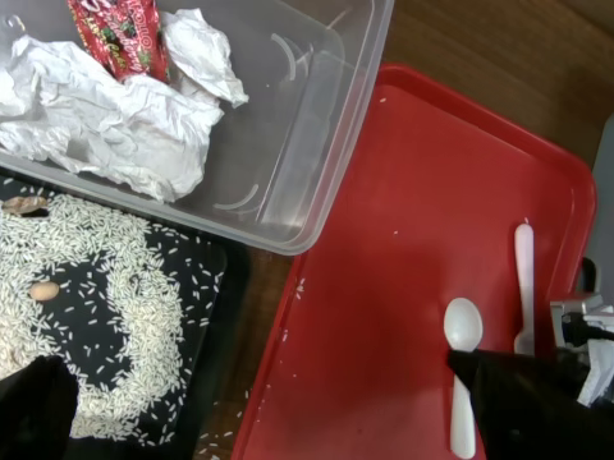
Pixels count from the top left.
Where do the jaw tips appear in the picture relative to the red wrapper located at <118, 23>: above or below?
below

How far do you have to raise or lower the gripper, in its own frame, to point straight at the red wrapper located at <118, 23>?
up 7.6 cm

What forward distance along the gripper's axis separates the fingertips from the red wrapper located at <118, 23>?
23.1 cm

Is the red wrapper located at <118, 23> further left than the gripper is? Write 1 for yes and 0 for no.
1

